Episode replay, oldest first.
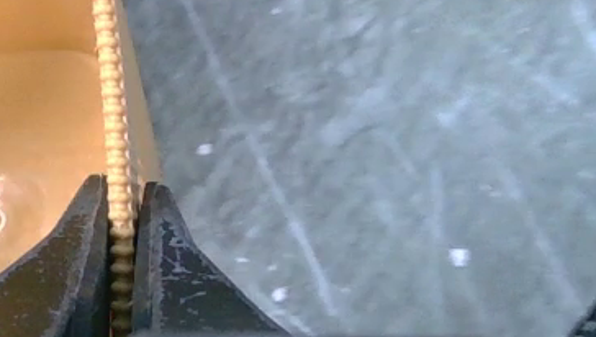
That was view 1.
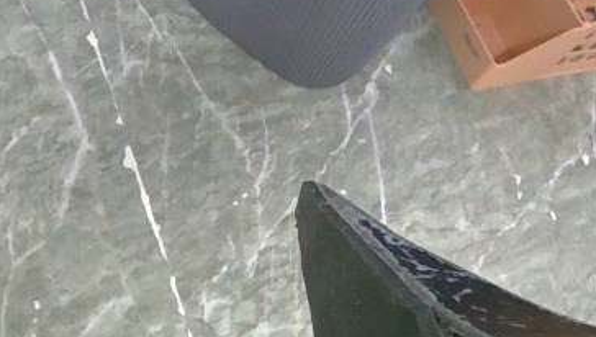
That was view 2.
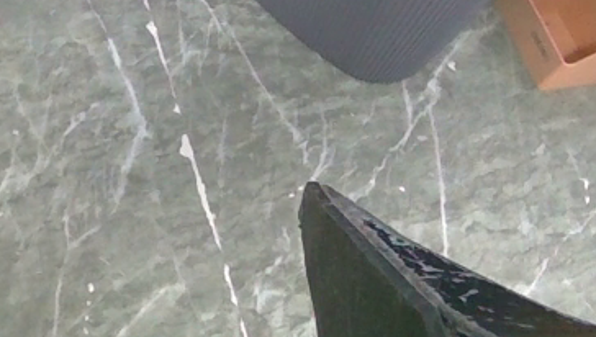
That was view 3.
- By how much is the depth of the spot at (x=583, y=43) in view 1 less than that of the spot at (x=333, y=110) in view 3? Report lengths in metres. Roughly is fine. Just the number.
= 0.16
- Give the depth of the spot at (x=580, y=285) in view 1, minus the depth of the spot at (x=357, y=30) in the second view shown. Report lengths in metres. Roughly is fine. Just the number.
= -0.12
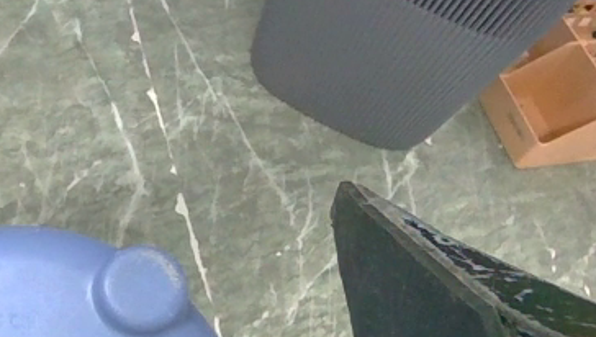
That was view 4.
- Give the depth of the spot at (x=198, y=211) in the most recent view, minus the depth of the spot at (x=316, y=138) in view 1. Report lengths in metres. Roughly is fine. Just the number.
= 0.18
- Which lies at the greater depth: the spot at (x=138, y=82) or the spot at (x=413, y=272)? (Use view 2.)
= spot at (x=138, y=82)
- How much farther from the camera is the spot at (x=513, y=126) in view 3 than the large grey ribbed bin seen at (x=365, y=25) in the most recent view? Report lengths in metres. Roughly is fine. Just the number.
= 0.10
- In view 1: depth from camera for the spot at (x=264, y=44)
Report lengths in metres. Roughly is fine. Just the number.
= 0.44
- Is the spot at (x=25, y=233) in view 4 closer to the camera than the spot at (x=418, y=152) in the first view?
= Yep
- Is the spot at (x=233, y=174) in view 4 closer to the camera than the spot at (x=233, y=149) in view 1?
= Nope
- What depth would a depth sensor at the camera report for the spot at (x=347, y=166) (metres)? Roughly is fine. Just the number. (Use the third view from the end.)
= 0.62
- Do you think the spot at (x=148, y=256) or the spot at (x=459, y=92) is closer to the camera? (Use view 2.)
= spot at (x=148, y=256)
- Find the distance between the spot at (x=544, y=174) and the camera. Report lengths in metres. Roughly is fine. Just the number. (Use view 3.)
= 0.65
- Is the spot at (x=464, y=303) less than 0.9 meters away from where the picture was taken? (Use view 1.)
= Yep
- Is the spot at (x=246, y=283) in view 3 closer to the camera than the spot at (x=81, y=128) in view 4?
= Yep
